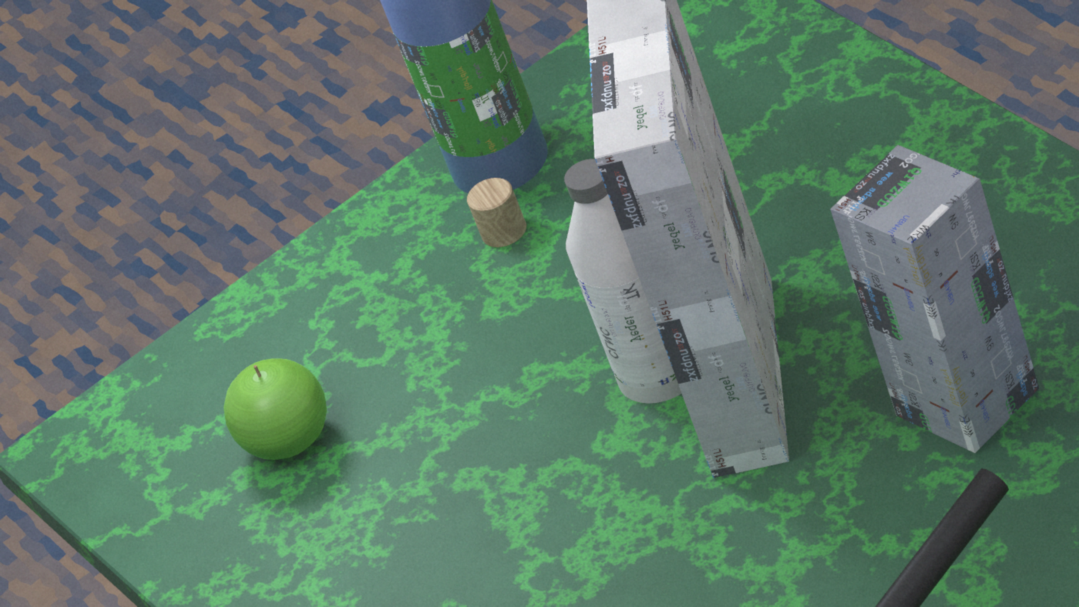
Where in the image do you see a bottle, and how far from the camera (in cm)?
(615, 291), 264.4 cm

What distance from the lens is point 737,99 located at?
292.7cm

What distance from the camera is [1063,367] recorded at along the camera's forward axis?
8.623 ft

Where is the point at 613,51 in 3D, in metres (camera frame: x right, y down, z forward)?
(0.048, -0.162, 2.523)

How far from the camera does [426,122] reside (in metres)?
4.454

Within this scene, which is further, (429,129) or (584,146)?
(429,129)

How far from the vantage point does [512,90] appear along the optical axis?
288.5cm

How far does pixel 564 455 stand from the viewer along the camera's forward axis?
2.704 m

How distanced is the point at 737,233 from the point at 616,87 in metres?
0.188

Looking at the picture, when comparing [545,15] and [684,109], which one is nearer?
[684,109]

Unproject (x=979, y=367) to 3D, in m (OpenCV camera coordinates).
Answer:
(0.289, 0.042, 2.563)

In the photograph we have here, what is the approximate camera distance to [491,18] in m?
2.847

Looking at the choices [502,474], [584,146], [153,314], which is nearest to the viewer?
[502,474]

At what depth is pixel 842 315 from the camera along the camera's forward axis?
8.943ft

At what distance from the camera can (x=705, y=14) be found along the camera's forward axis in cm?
301.2

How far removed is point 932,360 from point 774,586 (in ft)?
0.591

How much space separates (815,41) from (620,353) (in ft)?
1.252

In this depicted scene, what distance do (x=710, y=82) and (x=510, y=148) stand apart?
166 millimetres
